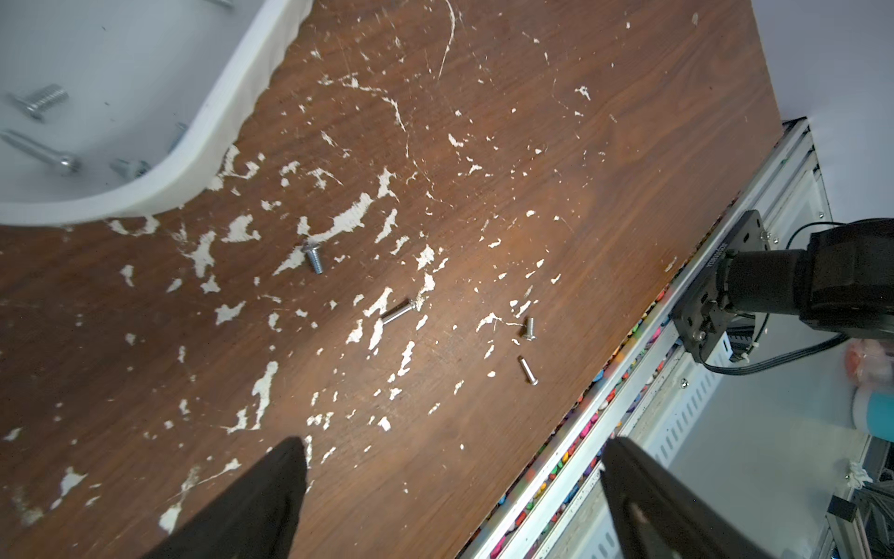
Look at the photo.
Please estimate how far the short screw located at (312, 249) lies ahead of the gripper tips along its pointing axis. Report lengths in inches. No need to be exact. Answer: About 4 inches
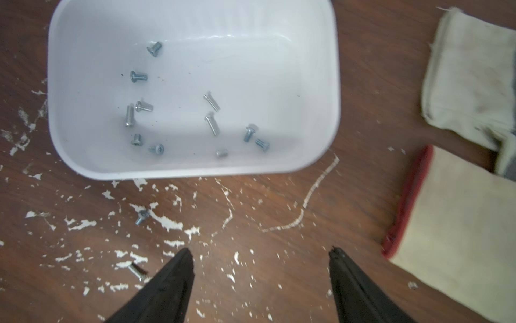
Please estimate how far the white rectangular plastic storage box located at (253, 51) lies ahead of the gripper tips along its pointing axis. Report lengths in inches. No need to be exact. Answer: About 7 inches
